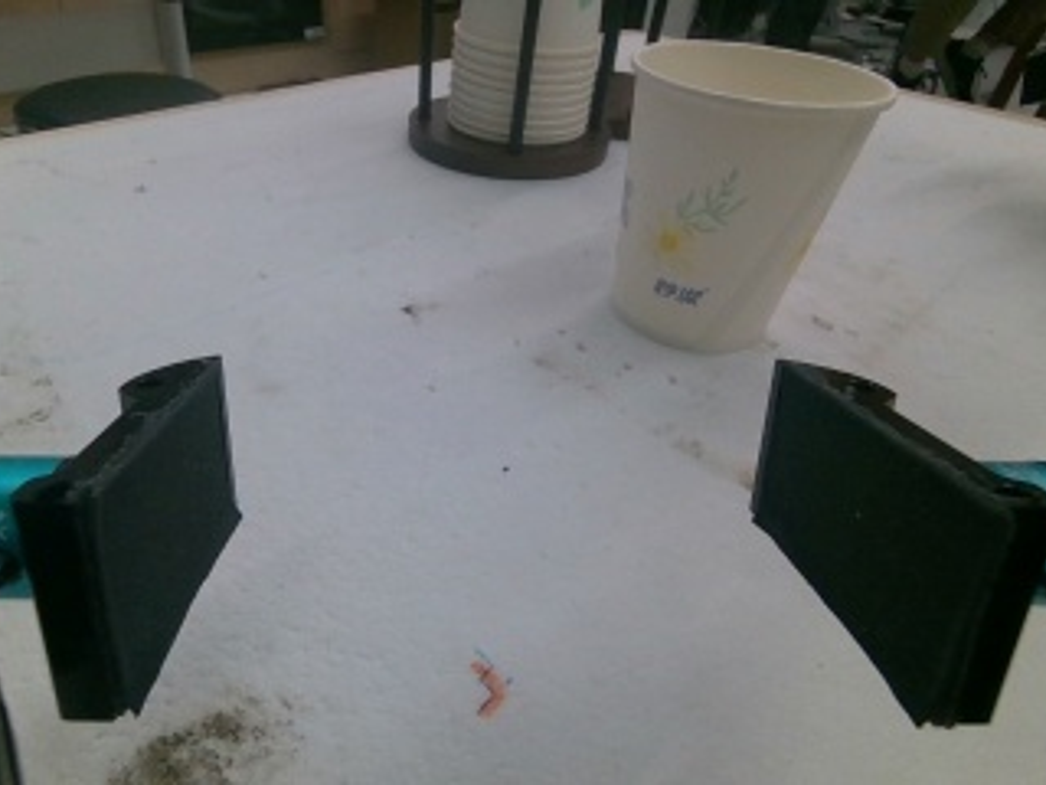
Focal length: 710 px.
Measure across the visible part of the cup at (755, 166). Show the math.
Real size ≈ 9.8 cm
Edges: (738, 348), (768, 45)
Apparent size = √((768 - 738)² + (348 - 45)²) = 304 px
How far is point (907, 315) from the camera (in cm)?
25.8
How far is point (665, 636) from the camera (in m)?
0.143
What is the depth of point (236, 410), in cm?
19.6
